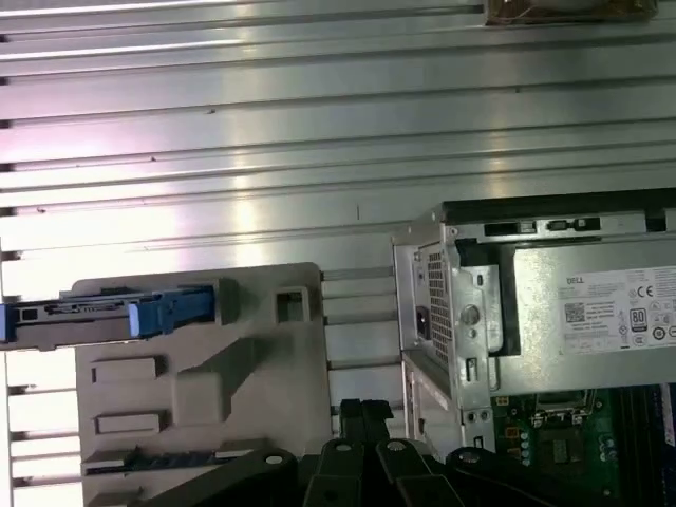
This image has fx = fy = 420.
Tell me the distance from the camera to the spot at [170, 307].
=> The camera depth at the spot at [170, 307] is 24.4 cm.
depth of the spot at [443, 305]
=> Looking through the camera, the spot at [443, 305] is about 27.4 cm away.
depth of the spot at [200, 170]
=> The spot at [200, 170] sits 37.9 cm from the camera.
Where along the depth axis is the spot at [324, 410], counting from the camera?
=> Along the camera's viewing axis, the spot at [324, 410] is 36.5 cm out.
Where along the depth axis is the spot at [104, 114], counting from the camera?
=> The distance from the camera to the spot at [104, 114] is 38.0 cm.
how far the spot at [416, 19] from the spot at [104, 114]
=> Between the spot at [416, 19] and the spot at [104, 114], the distance is 30.2 cm.
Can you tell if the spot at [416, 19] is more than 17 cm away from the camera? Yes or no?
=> yes
